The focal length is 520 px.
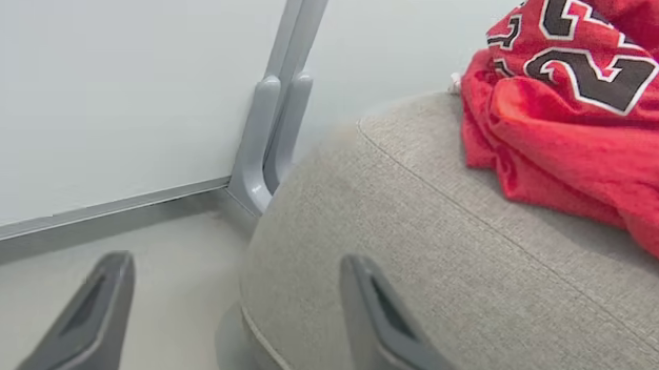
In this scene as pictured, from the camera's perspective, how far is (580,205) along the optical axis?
0.36m

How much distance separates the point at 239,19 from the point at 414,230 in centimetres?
36.8

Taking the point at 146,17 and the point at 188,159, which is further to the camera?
the point at 188,159

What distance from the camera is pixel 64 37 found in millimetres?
463

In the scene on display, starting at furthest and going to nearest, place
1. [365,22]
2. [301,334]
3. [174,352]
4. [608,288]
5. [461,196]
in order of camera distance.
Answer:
[365,22] > [174,352] > [301,334] > [461,196] > [608,288]

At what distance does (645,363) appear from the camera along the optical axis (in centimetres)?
31.3

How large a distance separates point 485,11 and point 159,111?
2.199 ft

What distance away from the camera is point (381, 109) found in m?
0.47

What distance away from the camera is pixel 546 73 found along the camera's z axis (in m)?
0.39

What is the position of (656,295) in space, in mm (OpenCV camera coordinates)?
(191, 67, 337)

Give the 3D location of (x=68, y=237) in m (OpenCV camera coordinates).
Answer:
(-0.348, 0.067, 0.639)

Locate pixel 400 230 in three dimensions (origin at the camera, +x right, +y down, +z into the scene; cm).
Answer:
(5.0, 3.3, 38.2)

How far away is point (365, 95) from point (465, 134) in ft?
1.69

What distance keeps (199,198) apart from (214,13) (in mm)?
325

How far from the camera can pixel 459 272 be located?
359 millimetres

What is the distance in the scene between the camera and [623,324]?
0.32m

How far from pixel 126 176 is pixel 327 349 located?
1.165 feet

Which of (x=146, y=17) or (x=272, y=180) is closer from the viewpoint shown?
(x=146, y=17)

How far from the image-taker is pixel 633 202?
0.34 metres

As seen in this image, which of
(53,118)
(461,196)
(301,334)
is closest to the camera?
(461,196)

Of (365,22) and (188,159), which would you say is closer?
(188,159)

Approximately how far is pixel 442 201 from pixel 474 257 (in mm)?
46

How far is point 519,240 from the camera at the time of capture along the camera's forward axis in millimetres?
360
